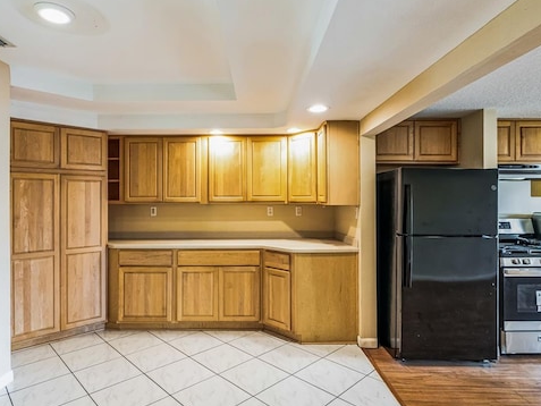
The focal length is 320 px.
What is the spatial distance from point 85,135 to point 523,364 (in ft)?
14.4

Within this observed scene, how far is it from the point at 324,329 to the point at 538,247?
6.73ft

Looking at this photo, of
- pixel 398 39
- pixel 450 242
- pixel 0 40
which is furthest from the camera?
pixel 450 242

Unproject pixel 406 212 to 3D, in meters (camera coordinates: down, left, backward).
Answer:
(0.08, -1.12, -2.74)

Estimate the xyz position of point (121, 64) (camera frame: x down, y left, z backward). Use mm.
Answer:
(-1043, 1117, -2359)

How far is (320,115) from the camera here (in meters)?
2.84

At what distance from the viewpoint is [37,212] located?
281 cm

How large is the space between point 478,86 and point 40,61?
3.17 meters

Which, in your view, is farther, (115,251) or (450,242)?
(115,251)

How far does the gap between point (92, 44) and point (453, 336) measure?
3445 millimetres

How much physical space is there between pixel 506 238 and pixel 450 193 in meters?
1.21

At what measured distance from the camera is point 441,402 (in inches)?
87.8

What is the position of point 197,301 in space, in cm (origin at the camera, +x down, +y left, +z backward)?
(100, 75, -329)

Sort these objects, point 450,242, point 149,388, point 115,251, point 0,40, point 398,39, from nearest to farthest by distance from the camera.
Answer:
point 398,39
point 0,40
point 149,388
point 450,242
point 115,251

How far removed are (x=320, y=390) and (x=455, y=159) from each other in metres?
2.51

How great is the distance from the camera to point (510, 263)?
2.90 metres

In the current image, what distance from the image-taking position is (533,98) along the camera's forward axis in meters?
2.65

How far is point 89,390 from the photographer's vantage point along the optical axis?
7.24ft

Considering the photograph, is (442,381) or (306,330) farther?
(306,330)

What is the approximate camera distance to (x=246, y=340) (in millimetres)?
3091

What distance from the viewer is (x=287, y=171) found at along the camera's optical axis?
3.56 meters

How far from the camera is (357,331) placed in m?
3.09

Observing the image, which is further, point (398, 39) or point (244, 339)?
point (244, 339)
